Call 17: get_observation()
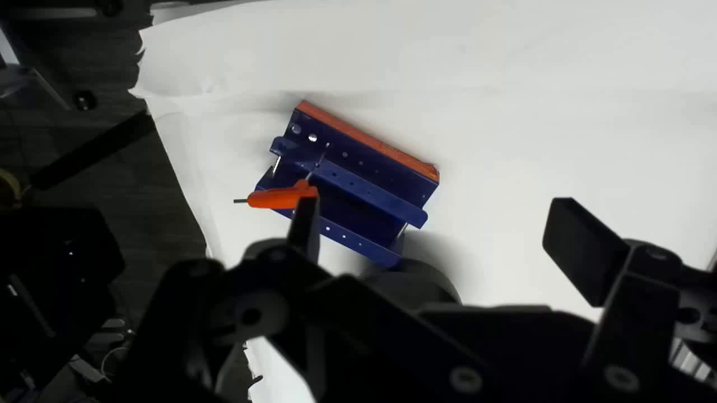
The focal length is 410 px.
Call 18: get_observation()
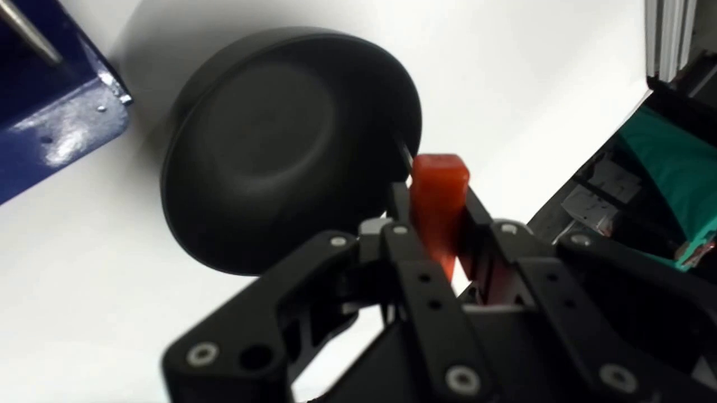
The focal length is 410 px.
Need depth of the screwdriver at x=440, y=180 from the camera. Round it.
Around 14 cm.
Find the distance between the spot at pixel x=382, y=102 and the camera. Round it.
28 cm from the camera.
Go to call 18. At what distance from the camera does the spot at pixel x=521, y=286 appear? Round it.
I'd say 10 cm.
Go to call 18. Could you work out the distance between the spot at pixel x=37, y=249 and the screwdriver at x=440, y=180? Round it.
Estimated: 26 cm.
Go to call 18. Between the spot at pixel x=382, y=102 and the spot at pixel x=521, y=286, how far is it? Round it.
~20 cm
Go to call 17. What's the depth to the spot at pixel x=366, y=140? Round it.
Somewhere near 47 cm.
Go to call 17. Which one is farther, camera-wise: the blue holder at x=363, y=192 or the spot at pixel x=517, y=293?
the spot at pixel x=517, y=293
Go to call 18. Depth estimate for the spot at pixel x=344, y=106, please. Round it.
Looks like 30 cm.
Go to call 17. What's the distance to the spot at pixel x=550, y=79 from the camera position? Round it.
I'd say 43 cm.
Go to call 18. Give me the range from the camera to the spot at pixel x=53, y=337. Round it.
About 30 cm from the camera.
